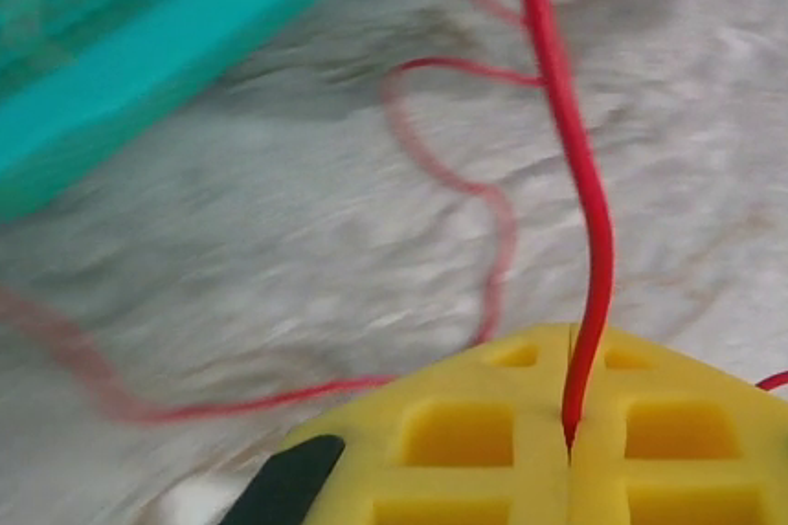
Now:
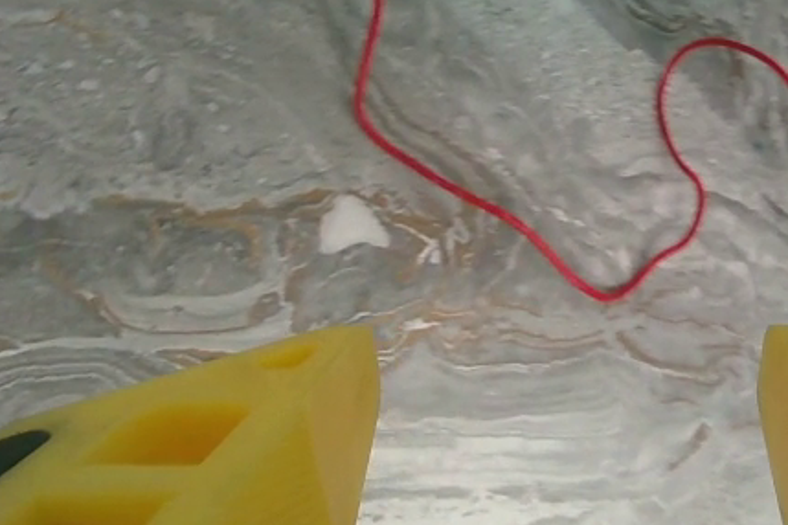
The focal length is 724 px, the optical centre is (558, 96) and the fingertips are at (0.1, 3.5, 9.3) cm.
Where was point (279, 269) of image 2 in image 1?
out of view
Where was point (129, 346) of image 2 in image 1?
out of view
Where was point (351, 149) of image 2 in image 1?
[150, 443]
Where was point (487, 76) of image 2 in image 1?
[230, 265]
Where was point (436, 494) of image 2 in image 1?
out of view
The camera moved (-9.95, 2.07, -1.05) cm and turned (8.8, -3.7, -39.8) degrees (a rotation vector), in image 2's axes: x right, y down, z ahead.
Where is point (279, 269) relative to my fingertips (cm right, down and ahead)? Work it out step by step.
Same point in image 1: out of view, so can't triangulate
Depth ~ 20.8 cm
Right of the camera = (x - centre x) * depth / focal length = (279 - 558) * 20.8 / 724 = -8.0 cm
Down from the camera = (y - centre y) * depth / focal length = (269 - 96) * 20.8 / 724 = 5.0 cm
Offset = (right, down, depth) - fingertips = (-8.0, 5.0, 20.8) - (0.1, 3.5, 9.3) = (-8.1, 1.5, 11.5) cm
Is that point where the fingertips would close? no
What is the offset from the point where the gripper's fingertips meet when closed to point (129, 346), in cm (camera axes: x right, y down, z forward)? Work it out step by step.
Same point in image 1: out of view, so can't triangulate
Depth ~ 18.3 cm
Right of the camera ~ -11.0 cm
Down from the camera ~ 6.4 cm
Offset = (right, down, depth) - fingertips = (-11.0, 6.4, 18.3) - (0.1, 3.5, 9.3) = (-11.1, 2.9, 9.0) cm
Is that point where the fingertips would close? no
